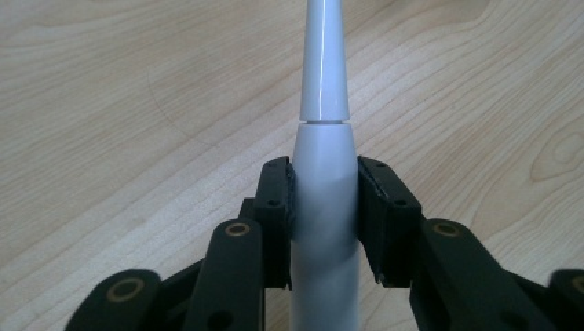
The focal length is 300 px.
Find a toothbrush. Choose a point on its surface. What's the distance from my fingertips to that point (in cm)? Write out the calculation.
Where the fingertips would meet: pixel (317, 185), depth: about 11.4 cm
Toothbrush: pixel (325, 255), depth: about 9.3 cm
Forward = object depth - fingertip depth = 9.3 - 11.4 = -2.1 cm
Right of the fingertips: about 0.1 cm
Down from the fingertips: about 2.1 cm
Straight-line distance = sqrt(forward^2 + right^2 + down^2) = sqrt((-2.1)^2 + 0.1^2 + 2.1^2) = 3.0 cm
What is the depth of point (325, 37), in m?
0.093
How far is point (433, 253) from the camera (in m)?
0.063
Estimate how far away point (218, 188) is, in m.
0.156
